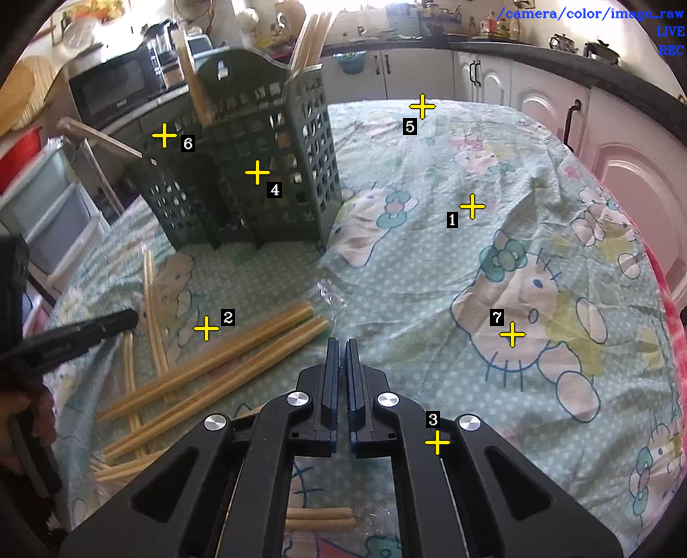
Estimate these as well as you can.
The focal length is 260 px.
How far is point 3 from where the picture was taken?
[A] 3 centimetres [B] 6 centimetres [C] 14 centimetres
B
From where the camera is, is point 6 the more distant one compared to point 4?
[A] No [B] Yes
B
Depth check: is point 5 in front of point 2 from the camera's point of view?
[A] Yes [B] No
B
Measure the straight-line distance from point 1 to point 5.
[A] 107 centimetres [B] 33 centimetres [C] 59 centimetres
B
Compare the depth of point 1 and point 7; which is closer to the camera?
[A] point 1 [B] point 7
B
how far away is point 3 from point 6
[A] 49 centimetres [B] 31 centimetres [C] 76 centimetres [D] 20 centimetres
B
